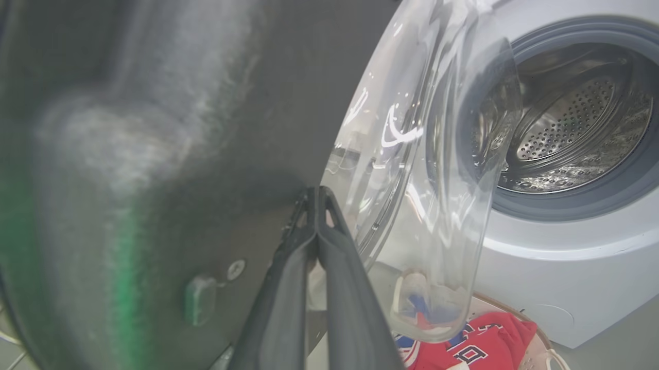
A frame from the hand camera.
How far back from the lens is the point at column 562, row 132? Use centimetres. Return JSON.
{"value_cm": 69.1}
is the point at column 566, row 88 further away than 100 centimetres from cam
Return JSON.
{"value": false}
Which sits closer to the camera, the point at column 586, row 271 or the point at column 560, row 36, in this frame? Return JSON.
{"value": "point at column 560, row 36"}
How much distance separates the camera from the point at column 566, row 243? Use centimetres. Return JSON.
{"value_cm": 46.9}
